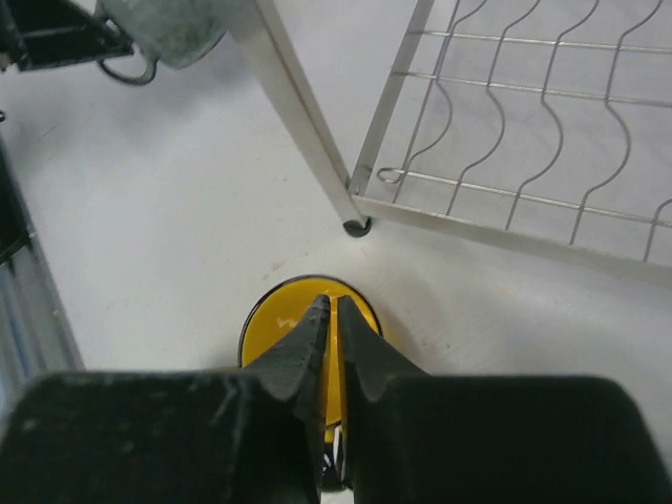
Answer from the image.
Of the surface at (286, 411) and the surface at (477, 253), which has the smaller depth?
the surface at (286, 411)
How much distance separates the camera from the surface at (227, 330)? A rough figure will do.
~0.35 meters
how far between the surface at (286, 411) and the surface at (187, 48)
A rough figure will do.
~0.37 meters
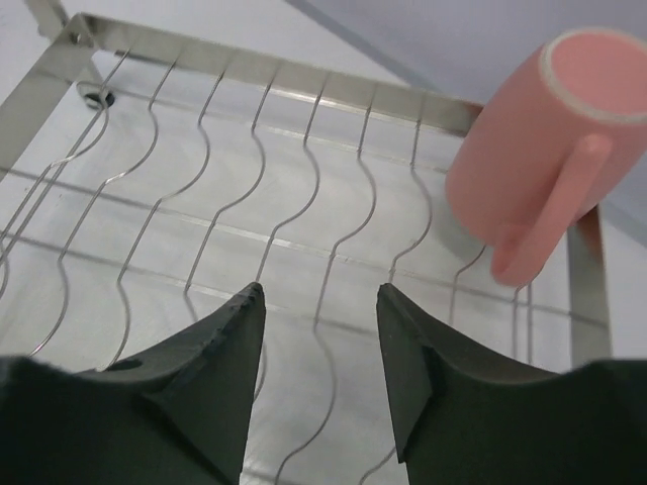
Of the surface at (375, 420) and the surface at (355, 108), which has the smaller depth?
the surface at (375, 420)
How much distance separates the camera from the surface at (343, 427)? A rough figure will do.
~0.24 meters
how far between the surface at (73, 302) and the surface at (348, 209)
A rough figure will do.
~0.20 meters
